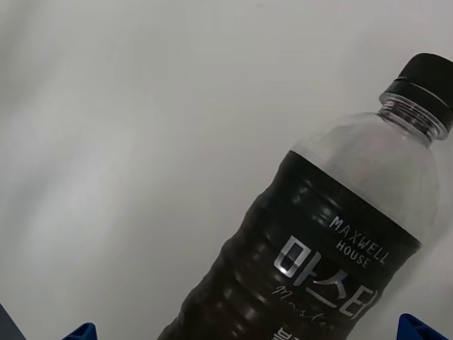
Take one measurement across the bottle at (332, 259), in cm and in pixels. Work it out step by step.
Physical size: about 6.4 cm
Endpoints: (255, 200), (380, 296)
Apparent size = sqrt((380 - 255)^2 + (296 - 200)^2) = 158 px
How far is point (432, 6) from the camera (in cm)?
21.0
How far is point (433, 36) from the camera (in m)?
0.21
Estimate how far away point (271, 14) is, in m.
0.25
